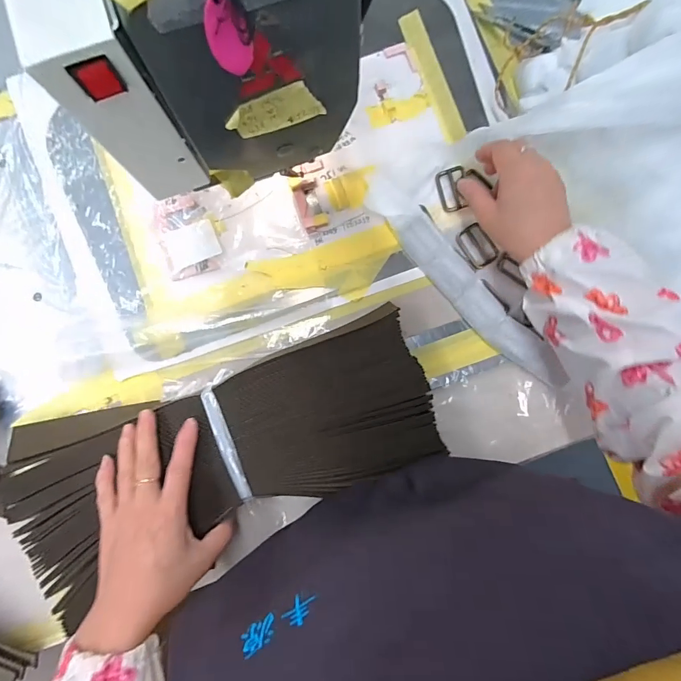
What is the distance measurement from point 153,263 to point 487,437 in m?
0.373

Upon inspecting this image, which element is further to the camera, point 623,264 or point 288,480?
point 288,480

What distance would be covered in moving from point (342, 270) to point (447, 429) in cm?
18.8

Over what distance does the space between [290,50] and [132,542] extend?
0.345 meters

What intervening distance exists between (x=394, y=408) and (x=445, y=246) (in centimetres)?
16.4

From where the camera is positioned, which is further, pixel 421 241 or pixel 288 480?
pixel 421 241

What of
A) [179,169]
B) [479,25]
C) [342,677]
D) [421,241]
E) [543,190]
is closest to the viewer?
[342,677]

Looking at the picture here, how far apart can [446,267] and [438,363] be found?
0.306 feet

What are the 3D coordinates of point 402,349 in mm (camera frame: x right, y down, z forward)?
(56, 8, 371)

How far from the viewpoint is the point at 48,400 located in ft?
1.307

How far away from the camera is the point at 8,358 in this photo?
0.401 metres

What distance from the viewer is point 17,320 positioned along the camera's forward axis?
40.4cm

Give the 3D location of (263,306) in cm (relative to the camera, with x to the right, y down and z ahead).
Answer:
(-7.7, -3.4, 40.6)

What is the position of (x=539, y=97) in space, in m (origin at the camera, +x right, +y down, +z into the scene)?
(0.193, -0.236, 0.396)

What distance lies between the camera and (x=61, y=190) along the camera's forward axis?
16.75 inches

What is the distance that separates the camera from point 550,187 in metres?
0.323

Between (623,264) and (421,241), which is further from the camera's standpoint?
(421,241)

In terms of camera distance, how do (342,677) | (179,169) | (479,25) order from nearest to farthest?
(342,677) → (179,169) → (479,25)

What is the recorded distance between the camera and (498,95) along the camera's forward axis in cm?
42.2

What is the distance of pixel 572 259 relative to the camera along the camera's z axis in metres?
0.305

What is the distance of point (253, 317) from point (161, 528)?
198mm

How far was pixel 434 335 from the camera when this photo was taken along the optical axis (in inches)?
15.97

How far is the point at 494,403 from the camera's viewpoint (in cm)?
40.0
